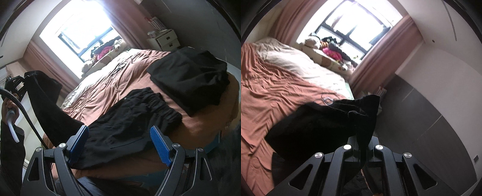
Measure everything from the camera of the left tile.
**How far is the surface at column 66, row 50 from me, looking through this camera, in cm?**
120.7 cm

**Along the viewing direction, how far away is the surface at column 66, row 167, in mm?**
48 mm

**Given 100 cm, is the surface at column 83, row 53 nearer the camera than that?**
Nope

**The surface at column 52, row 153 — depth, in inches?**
2.4 in

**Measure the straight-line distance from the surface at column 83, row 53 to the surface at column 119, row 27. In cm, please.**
85.3 cm

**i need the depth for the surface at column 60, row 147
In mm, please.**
69 mm

